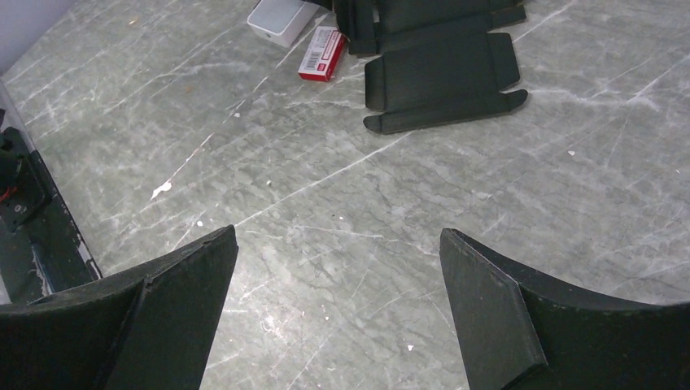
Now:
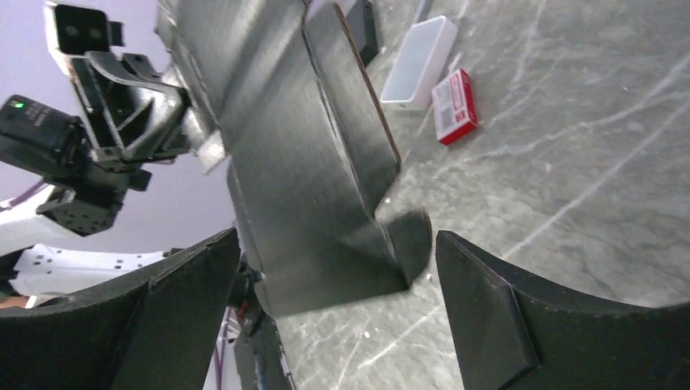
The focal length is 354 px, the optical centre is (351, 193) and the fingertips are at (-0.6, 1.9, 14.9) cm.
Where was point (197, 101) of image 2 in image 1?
out of view
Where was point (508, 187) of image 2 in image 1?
[342, 129]
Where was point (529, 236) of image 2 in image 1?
[350, 164]
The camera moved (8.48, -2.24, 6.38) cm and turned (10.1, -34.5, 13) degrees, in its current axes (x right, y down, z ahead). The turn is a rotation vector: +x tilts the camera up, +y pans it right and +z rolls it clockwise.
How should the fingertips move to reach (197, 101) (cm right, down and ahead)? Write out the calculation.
In image 1: out of view, so can't triangulate
Depth: about 23.6 cm
Right of the camera = (x - centre x) * depth / focal length = (197 - 351) * 23.6 / 354 = -10.3 cm
Down from the camera = (y - centre y) * depth / focal length = (101 - 193) * 23.6 / 354 = -6.1 cm
From the fingertips = (right, down, depth) - fingertips = (-10.3, -6.1, 23.6) - (-0.6, 1.9, 14.9) = (-9.7, -8.0, 8.7) cm
Between the fingers? no
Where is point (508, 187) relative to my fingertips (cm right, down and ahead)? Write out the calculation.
In image 1: (342, 129)
Lens distortion: small
Without the rotation = (342, 129) rotated by (-10.1, 34.5, -13) degrees = (567, 165)
Parallax in x = 567 - 508 = 59 px
Pixels from centre = 567 - 351 = 216 px
Depth = (focal length * move right - pixels from centre * move ahead) / parallax = (354 * 8.48 - 216 * 6.38) / 59 = (3001.92 - 1378.08) / 59 = 1623.84 / 59 = 27.5 cm
Right of the camera = (x - centre x) * depth / focal length = (508 - 351) * 27.5 / 354 = 12.2 cm
Down from the camera = (y - centre y) * depth / focal length = (187 - 193) * 27.5 / 354 = -0.5 cm
From the fingertips = (right, down, depth) - fingertips = (12.2, -0.5, 27.5) - (-0.6, 1.9, 14.9) = (12.8, -2.4, 12.6) cm
Between the fingers? no
